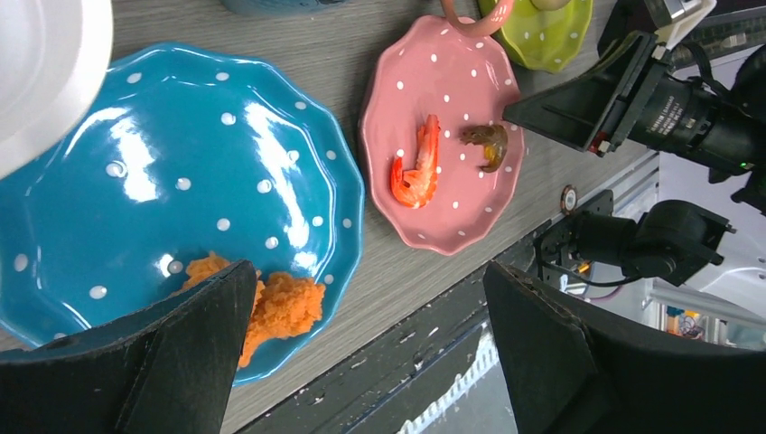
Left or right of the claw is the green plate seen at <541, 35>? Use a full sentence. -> To bring the tool in line with the green plate seen at <541, 35>, nudge it right.
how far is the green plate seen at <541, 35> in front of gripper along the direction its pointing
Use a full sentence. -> The green plate seen at <541, 35> lies ahead of the gripper tips, along the gripper axis, by 329 mm.
